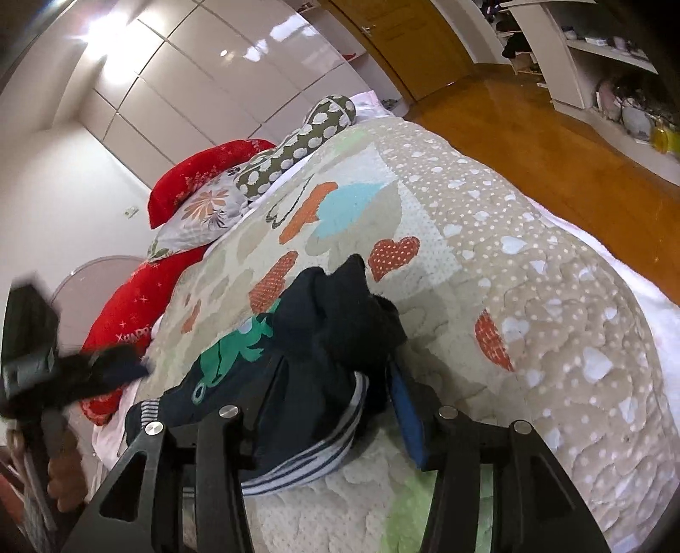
Please verify whether the lens is less than 6 centimeters from the quilt at (531, 297). (Y/N)
Answer:
N
What's the camera depth reading for the spot at (332, 470)? Give it in centimetres.
Answer:
12.4 centimeters
Need the closer of the spot at (381, 220) and the spot at (342, 80) to the camera.
Answer:
the spot at (381, 220)
i need the depth for the spot at (190, 357)
Give it in centimetres.
Answer:
37.3 centimeters
